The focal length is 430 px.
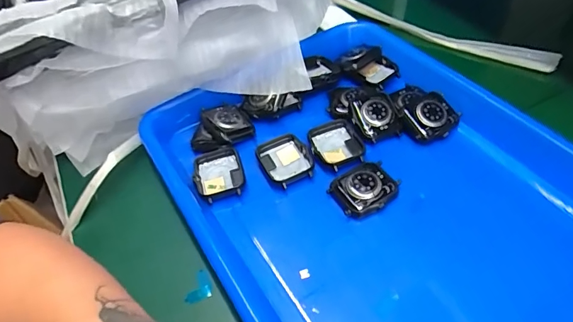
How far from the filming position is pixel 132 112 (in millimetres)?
361

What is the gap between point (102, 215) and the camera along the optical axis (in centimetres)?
34.5

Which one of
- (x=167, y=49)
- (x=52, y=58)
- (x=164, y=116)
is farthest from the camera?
(x=164, y=116)

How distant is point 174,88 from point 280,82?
9.0 cm

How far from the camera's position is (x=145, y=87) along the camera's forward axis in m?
0.35

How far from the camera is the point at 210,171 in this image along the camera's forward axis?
34.4 cm

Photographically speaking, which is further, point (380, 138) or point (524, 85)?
point (524, 85)

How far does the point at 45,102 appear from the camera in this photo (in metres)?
0.33

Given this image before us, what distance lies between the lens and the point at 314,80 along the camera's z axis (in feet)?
1.24

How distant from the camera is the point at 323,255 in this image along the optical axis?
0.947ft

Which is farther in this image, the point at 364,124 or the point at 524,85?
the point at 524,85

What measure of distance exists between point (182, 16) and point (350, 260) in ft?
0.70

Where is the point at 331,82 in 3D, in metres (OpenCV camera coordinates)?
(0.041, -0.072, 0.388)

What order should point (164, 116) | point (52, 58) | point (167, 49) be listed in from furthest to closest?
point (164, 116) > point (167, 49) > point (52, 58)

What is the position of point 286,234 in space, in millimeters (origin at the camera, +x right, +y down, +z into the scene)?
(0, 52, 302)

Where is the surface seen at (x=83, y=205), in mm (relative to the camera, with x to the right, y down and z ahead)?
(-159, 35, 333)

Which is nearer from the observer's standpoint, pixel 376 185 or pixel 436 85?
pixel 376 185

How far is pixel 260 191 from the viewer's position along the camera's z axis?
1.073 feet

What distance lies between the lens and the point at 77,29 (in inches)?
12.03

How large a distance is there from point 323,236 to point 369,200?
0.137 feet

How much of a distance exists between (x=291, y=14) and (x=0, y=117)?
1.26m

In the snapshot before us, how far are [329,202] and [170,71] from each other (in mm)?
167

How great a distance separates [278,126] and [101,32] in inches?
6.24
